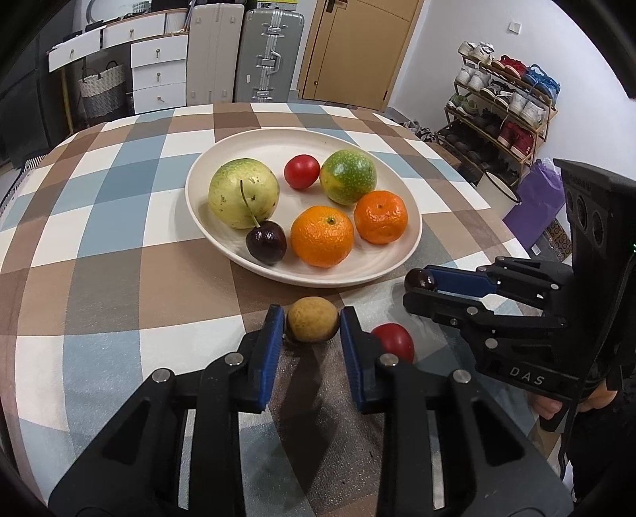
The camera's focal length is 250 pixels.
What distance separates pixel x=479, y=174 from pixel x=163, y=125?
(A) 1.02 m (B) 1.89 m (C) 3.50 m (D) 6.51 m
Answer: B
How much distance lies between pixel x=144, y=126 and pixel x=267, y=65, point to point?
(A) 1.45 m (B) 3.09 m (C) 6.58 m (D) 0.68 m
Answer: A
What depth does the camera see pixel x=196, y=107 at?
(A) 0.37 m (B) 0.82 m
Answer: A
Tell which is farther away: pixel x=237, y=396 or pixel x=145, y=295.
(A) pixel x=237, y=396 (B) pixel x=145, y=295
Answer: B
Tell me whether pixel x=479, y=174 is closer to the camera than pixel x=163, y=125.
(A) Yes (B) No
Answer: B
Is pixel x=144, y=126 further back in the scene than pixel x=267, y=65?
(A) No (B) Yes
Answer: A
